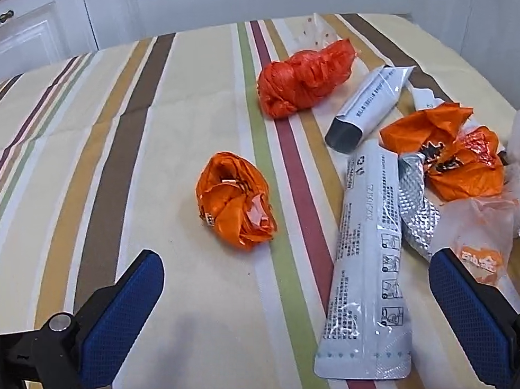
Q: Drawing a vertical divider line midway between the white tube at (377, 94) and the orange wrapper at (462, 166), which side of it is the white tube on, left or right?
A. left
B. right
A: A
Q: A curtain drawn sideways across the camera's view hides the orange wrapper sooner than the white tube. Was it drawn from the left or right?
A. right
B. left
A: A
